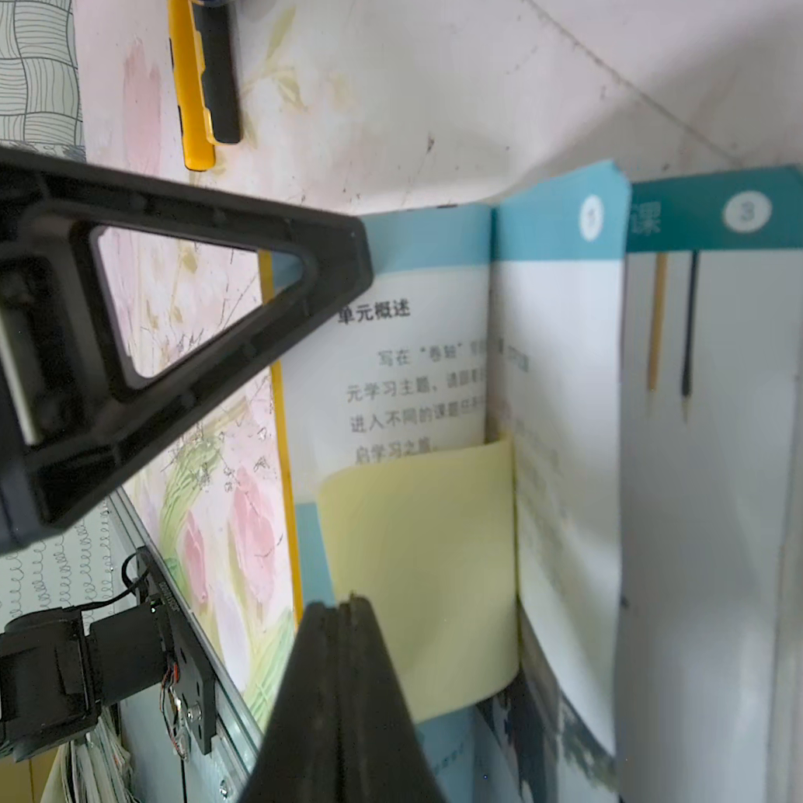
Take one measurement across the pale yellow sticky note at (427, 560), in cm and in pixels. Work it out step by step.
True size: about 6.0 cm
Edge pixels: (410, 457), (452, 709)
Size in the image = sqrt((452 - 410)^2 + (709 - 457)^2) = 255 px
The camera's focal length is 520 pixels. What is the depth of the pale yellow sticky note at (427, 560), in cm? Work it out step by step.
Distance from the camera = focal length * true size / size in the image = 520 * 6.0 / 255 = 12.2 cm
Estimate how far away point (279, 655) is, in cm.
29.5
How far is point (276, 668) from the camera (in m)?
0.30
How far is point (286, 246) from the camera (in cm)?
11.7
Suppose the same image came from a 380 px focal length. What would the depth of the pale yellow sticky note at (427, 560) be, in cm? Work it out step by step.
Distance from the camera = focal length * true size / size in the image = 380 * 6.0 / 255 = 8.9 cm
